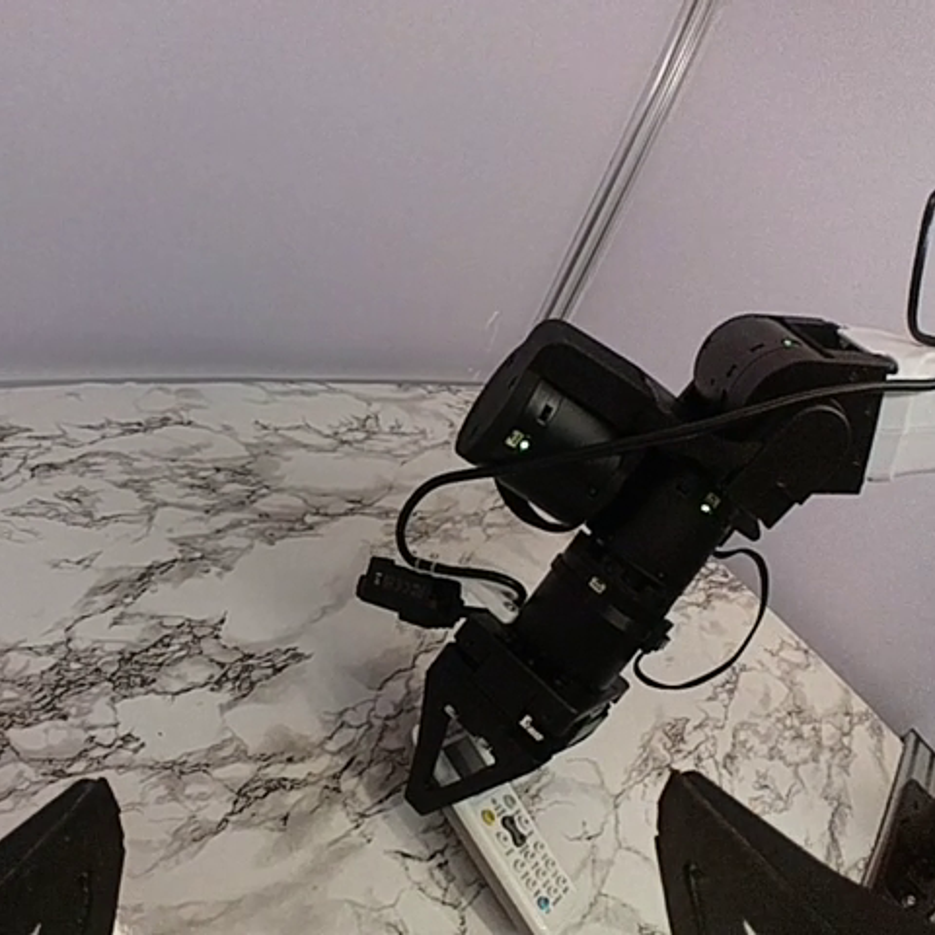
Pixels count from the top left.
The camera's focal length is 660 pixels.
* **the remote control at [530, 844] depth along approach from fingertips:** 13.2 centimeters
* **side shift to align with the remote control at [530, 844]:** Right 7.4 centimeters
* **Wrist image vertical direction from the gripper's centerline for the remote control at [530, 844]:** Down
